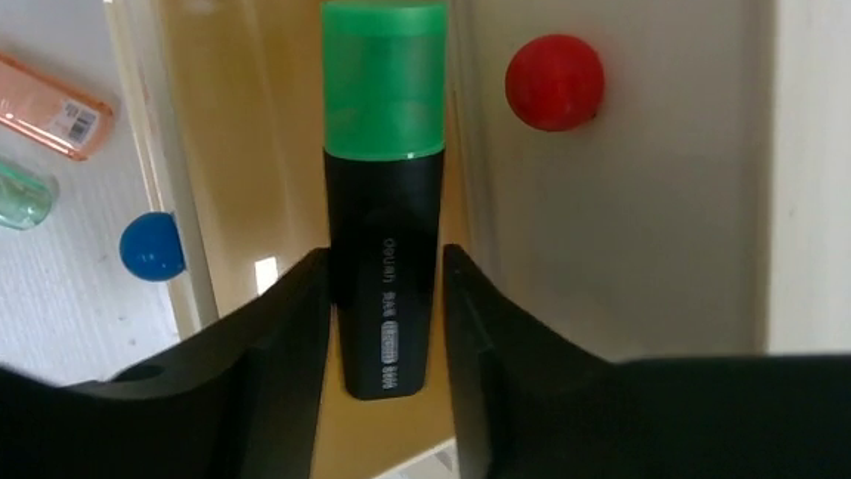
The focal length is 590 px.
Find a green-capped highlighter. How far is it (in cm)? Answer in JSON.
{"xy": [383, 45], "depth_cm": 11.3}
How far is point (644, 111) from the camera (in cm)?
10.3
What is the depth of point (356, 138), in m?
0.122
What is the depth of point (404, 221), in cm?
13.0
